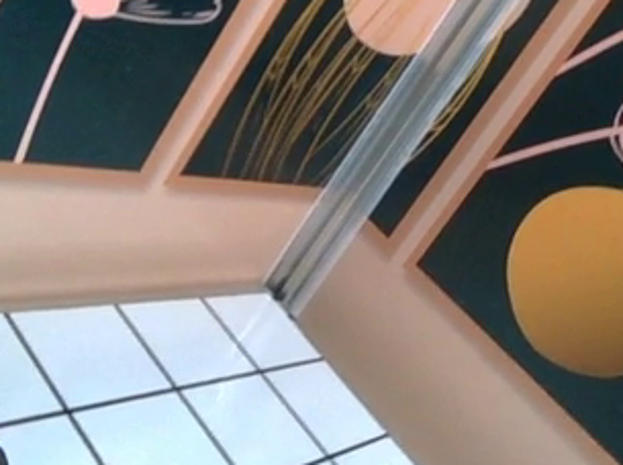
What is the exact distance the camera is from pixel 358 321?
0.888 metres

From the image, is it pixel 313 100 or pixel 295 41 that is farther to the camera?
pixel 313 100

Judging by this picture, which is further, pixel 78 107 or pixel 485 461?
pixel 485 461

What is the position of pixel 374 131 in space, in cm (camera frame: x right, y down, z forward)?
(6.7, -10.6, 84.0)

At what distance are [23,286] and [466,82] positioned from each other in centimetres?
45.5

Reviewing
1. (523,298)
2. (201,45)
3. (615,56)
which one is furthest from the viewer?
(523,298)

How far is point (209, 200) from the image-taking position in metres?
0.752

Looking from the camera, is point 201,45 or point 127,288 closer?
point 201,45

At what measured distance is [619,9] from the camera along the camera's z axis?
0.716 m

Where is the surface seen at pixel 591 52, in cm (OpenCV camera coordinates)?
(26.4, -17.0, 73.3)

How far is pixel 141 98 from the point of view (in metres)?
0.610

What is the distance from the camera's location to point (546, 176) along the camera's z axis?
2.499 feet

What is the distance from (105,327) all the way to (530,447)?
40.9 centimetres

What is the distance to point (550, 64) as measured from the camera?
75.8 cm

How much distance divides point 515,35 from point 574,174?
0.152 meters

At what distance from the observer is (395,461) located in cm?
73.7

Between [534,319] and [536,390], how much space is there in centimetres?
6.9

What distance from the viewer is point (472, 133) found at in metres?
0.808

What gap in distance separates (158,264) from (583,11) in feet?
1.517

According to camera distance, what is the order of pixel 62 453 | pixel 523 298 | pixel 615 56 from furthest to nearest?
pixel 523 298 → pixel 615 56 → pixel 62 453

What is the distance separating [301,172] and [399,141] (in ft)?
0.359

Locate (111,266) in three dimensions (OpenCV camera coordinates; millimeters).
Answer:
(-169, 28, 712)

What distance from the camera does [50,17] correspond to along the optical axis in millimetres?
515
